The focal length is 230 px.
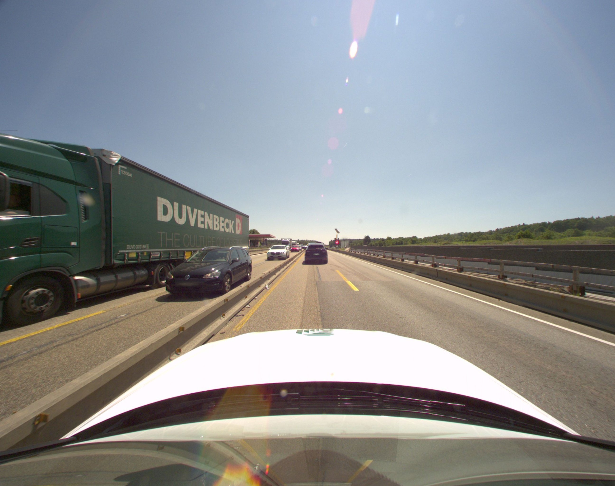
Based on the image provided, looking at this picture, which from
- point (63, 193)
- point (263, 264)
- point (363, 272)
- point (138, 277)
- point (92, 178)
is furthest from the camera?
point (263, 264)

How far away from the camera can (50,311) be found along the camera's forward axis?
4.85 m

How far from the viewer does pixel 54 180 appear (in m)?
4.95

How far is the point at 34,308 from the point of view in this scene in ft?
14.8

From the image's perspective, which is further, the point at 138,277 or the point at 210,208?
the point at 210,208

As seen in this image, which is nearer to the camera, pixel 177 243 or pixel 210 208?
pixel 177 243

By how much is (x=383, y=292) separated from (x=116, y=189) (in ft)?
27.2

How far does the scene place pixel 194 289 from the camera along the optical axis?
23.7ft

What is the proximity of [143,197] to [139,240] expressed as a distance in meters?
1.38

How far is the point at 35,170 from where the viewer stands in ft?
15.0

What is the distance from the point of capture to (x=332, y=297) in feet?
21.3

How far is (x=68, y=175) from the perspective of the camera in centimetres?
520

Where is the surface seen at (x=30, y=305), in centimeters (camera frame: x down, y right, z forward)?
(123, -552, 451)

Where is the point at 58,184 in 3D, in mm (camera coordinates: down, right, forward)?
(-1213, -5448, 4949)

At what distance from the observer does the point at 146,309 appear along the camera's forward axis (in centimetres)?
559

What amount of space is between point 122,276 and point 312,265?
37.2 ft

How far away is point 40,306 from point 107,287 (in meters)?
1.58

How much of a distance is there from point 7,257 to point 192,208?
6568mm

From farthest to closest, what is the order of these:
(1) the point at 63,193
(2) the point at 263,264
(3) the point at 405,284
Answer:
(2) the point at 263,264 > (3) the point at 405,284 > (1) the point at 63,193

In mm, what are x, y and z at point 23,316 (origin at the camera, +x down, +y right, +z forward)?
(1394, -5463, 4354)

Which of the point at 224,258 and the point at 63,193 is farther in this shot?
the point at 224,258

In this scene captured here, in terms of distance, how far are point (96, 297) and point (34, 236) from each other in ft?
6.86

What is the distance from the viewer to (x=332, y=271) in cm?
1254
